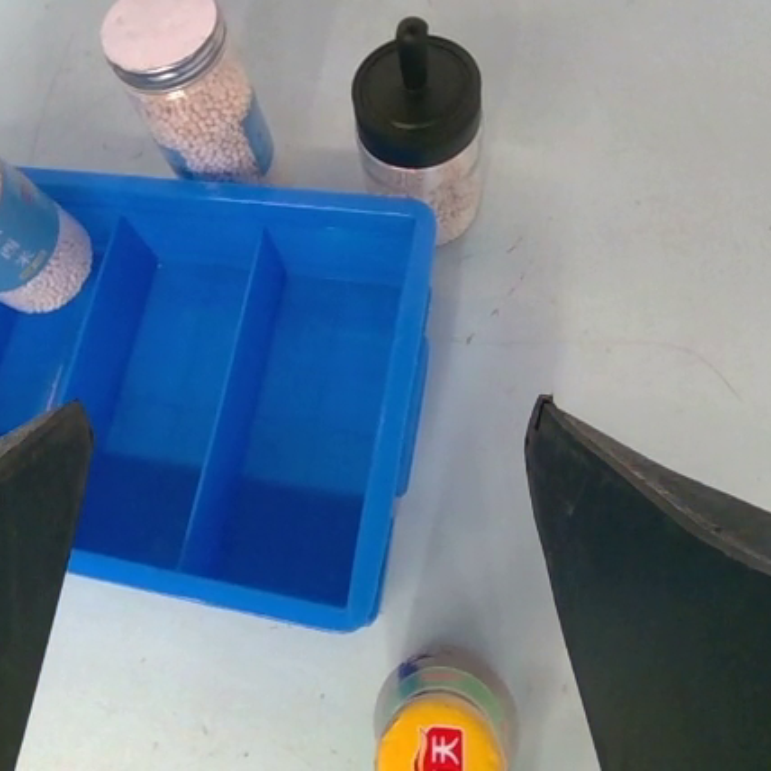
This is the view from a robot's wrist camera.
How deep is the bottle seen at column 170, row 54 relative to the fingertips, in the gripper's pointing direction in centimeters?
23.5

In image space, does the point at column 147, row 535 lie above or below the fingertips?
below

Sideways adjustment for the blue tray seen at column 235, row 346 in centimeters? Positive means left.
3.7

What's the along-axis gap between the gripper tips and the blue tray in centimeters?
16.0

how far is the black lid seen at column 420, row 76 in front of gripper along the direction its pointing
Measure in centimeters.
23.2

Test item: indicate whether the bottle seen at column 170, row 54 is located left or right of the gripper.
left

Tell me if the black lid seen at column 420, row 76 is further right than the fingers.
yes

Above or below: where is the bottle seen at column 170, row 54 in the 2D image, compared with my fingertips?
above

